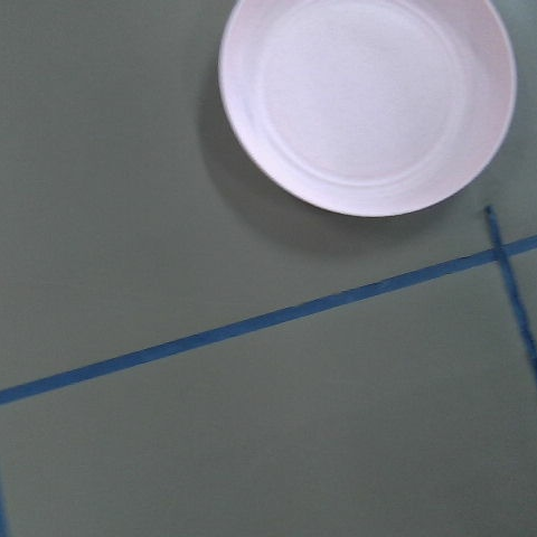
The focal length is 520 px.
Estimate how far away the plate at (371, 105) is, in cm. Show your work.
Actual span ≈ 21.7 cm
Opposite edges: (225, 107), (514, 107)
Apparent span = 514 − 225 = 289 px
Distance from the camera = focal length × actual span / apparent span = 520 × 21.7 / 289 = 39.0 cm
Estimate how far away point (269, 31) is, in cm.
41.3
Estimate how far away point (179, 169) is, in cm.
40.2
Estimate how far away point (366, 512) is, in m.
0.373
